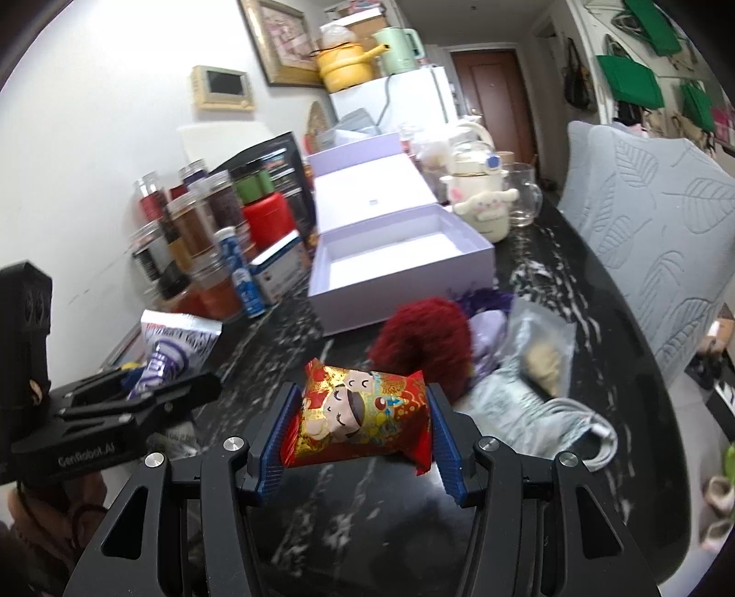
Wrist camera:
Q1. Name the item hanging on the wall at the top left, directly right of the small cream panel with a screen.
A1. A framed picture

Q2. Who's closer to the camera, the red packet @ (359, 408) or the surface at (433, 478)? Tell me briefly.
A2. The red packet @ (359, 408), I think.

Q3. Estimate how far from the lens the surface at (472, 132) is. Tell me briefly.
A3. That's 35.1 cm.

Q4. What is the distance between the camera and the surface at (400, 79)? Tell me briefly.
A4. It's 85.5 cm away.

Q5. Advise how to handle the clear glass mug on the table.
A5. Grip it gently and keep it upright

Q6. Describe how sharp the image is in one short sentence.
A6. The image is somewhat soft, with blur towards the edges.

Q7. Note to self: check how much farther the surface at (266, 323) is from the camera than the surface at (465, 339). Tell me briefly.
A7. Depth difference is 24.1 cm.

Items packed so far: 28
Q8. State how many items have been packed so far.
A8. 28 items

